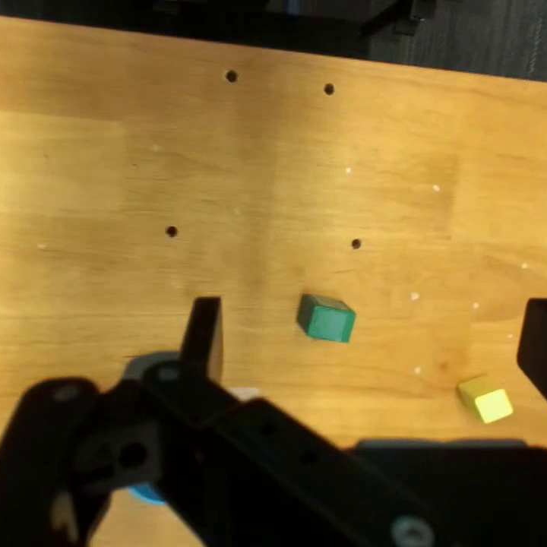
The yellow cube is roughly 0.04 m across.
